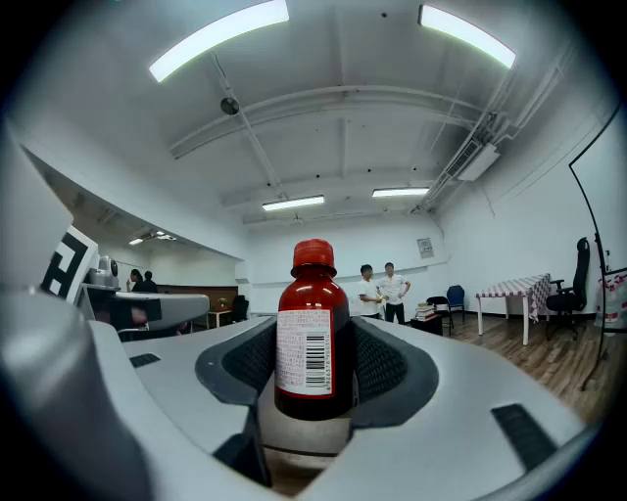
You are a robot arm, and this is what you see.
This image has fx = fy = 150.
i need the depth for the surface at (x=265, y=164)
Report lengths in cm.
It's about 260.7 cm away.

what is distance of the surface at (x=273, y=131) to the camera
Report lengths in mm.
The surface at (x=273, y=131) sits about 2104 mm away.

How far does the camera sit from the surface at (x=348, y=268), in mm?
Roughly 4078 mm from the viewpoint.

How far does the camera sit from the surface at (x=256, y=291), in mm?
4271 mm, roughly.

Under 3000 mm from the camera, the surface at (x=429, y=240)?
no

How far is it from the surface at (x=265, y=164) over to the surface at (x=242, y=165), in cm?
approx 54.9 cm

